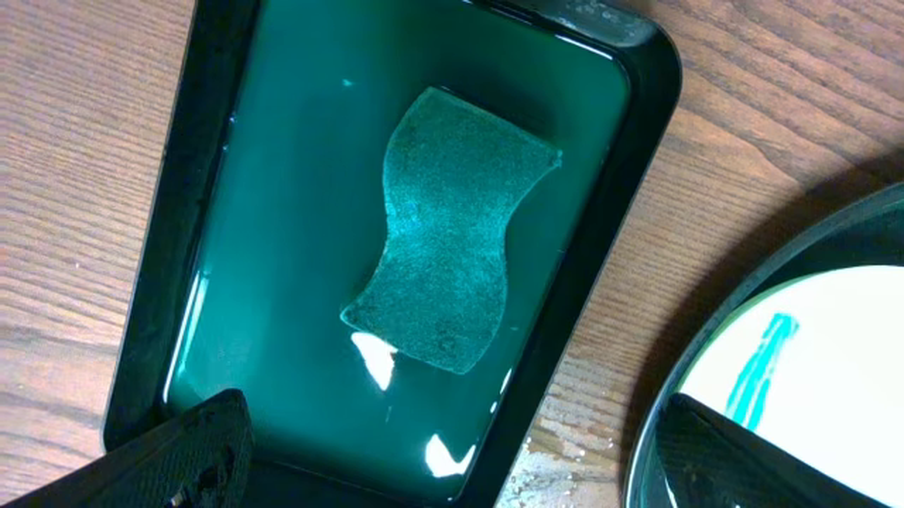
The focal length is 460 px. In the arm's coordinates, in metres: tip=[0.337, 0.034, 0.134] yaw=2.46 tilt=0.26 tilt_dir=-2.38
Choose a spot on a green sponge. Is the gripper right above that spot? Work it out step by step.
Green sponge: pixel (466, 162)
Going straight down, the gripper lands at: (444, 277)
Gap right in the image ≈ 0.009 m
Gap up in the image ≈ 0.051 m
Image right, in the arm's axes = (cos(yaw), sin(yaw)) = (cos(2.46), sin(2.46)) = (-0.777, 0.630)
Image up, in the arm's axes = (-sin(yaw), cos(yaw)) = (-0.630, -0.777)
Move = gap right × image right + gap up × image up = 0.009 × (-0.777, 0.630) + 0.051 × (-0.630, -0.777) = (-0.039, -0.034) m
New position = tip + move = (0.337, 0.034) + (-0.039, -0.034) = (0.298, 0.000) m
Distance to move = √((-0.039)² + (-0.034)²) = 0.052 m
Lined up (within 0.02 m)? 0.052 ≥ 0.02, so no
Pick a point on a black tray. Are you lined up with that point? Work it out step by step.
Black tray: pixel (619, 34)
Going straight down, the gripper lands at: (444, 277)
Gap right in the image ≈ 0.073 m
Gap up in the image ≈ 0.105 m
Image right, in the arm's axes = (cos(yaw), sin(yaw)) = (cos(2.46), sin(2.46)) = (-0.777, 0.630)
Image up, in the arm's axes = (-sin(yaw), cos(yaw)) = (-0.630, -0.777)
Move = gap right × image right + gap up × image up = 0.073 × (-0.777, 0.630) + 0.105 × (-0.630, -0.777) = (-0.123, -0.036) m
New position = tip + move = (0.337, 0.034) + (-0.123, -0.036) = (0.214, -0.002) m
Distance to move = √((-0.123)² + (-0.036)²) = 0.128 m
Lined up (within 0.02 m)? 0.128 ≥ 0.02, so no
